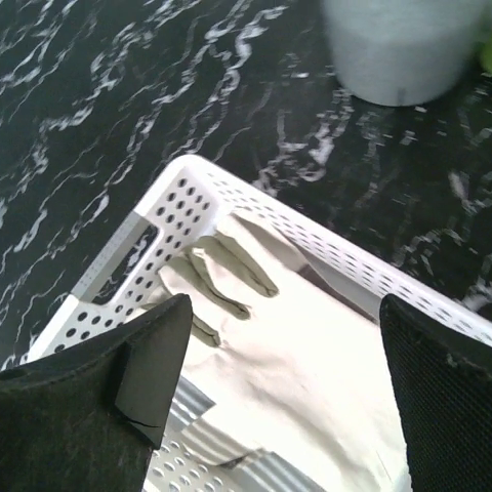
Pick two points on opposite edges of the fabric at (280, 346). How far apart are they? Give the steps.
Real size ≈ 19.2 cm
Opposite edges: (264, 225), (296, 467)
Size in pixels = √((296 − 264)² + (467 − 225)²) = 244 px
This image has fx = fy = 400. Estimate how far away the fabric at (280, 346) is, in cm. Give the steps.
Distance = focal length × real size / size in pixels = 400 × 19.2 / 244 = 31.5 cm
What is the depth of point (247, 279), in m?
0.345
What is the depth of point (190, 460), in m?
0.311
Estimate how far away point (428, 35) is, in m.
0.317
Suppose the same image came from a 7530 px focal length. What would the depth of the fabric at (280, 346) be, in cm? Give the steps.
Distance = focal length × real size / size in pixels = 7530 × 19.2 / 244 = 592.5 cm
